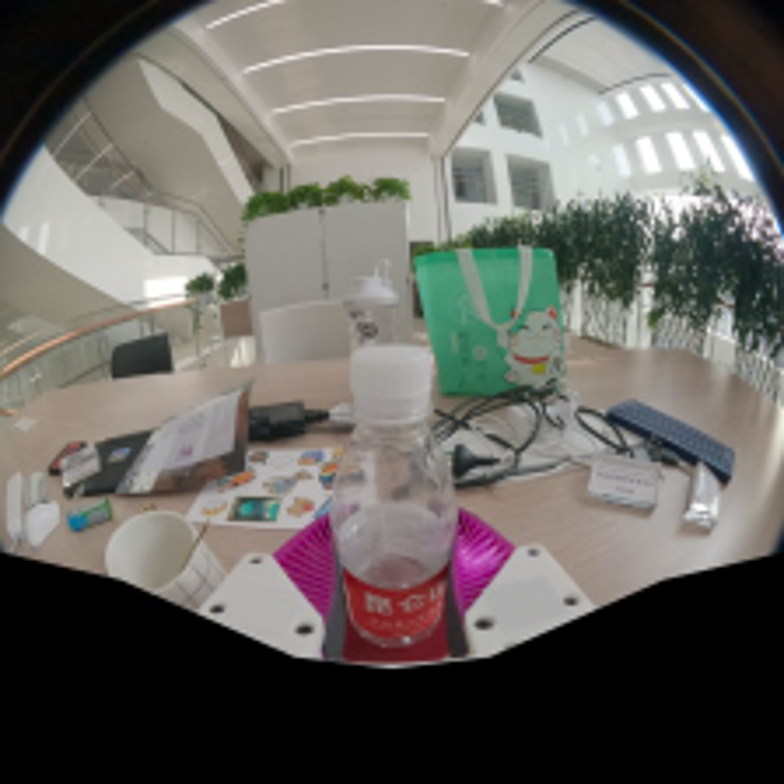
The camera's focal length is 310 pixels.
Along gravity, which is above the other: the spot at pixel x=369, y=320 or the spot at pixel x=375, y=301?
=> the spot at pixel x=375, y=301
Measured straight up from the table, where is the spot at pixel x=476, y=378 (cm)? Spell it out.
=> three centimetres
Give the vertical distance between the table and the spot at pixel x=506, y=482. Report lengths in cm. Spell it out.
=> zero centimetres
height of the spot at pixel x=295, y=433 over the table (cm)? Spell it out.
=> zero centimetres
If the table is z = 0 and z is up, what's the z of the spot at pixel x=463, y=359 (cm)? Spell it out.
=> seven centimetres
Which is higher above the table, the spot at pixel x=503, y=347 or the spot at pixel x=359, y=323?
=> the spot at pixel x=359, y=323
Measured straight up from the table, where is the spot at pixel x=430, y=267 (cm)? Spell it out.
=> twenty-two centimetres
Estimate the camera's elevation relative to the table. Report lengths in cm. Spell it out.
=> twenty centimetres
